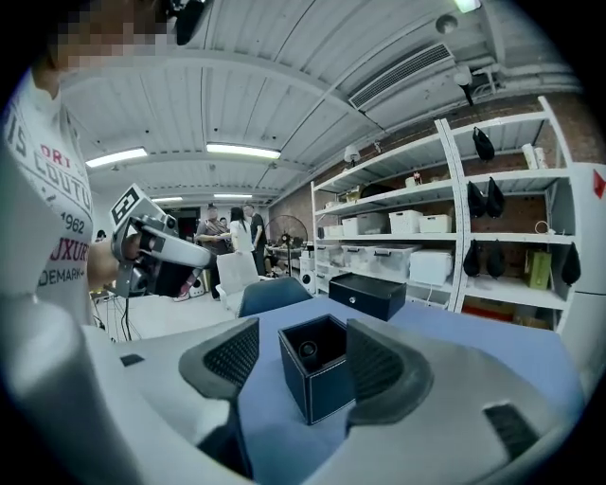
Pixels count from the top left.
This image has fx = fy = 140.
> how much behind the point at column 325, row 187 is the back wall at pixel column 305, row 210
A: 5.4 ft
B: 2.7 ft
A
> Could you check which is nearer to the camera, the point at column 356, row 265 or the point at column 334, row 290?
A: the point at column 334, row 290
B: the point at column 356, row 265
A
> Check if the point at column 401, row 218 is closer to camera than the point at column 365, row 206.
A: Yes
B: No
A
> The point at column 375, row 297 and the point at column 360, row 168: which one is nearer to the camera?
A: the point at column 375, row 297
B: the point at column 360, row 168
A
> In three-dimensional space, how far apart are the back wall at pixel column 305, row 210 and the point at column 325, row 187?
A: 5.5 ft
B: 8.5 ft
A
